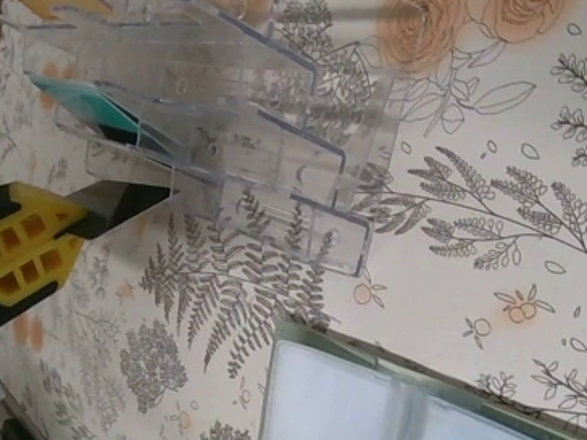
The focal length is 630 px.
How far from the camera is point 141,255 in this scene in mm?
377

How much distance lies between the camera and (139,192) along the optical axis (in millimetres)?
314

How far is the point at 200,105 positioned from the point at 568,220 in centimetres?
19.6

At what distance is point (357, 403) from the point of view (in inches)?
9.23

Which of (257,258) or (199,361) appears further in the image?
(199,361)

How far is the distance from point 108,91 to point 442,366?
178mm

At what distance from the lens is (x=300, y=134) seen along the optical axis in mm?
280

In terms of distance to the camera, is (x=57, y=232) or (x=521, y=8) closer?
(x=521, y=8)

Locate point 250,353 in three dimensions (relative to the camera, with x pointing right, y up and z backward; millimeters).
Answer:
(-20, -64, -295)

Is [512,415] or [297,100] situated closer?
[512,415]

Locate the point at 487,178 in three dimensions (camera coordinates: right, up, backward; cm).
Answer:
(6.3, 1.3, -21.4)

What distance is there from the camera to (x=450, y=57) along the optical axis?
0.23 metres

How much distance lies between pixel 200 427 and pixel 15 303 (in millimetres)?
114

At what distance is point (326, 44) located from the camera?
0.27 metres

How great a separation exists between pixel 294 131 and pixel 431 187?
0.08m

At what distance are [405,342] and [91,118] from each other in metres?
0.20

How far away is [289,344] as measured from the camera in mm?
256

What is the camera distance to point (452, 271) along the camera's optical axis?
0.22 meters

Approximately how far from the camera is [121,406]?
0.38m

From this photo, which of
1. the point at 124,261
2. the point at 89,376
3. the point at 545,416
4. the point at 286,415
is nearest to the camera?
the point at 545,416

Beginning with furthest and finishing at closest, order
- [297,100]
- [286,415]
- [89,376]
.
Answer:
[89,376] > [297,100] > [286,415]

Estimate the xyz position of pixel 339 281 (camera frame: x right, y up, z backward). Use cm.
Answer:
(1.8, -2.5, -25.8)
